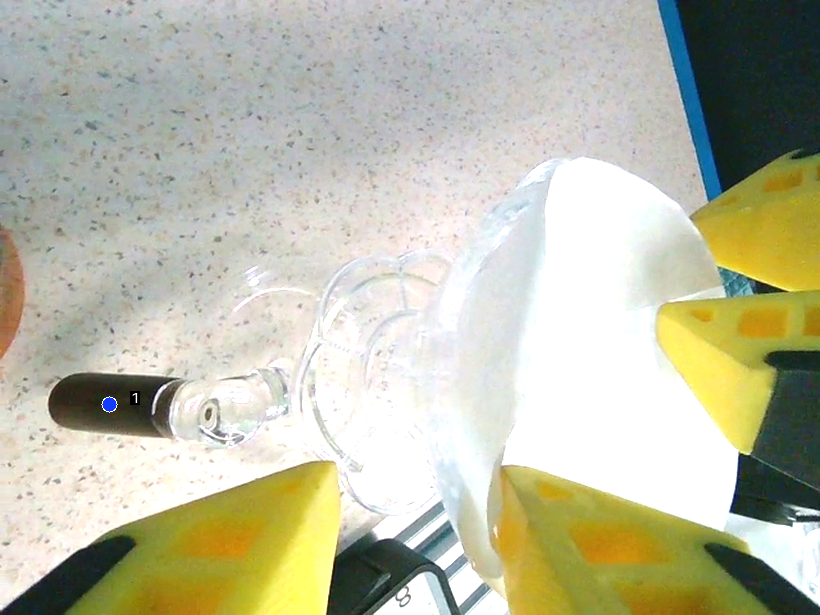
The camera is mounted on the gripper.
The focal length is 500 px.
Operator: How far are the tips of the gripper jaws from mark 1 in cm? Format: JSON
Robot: {"result_cm": 12.7}
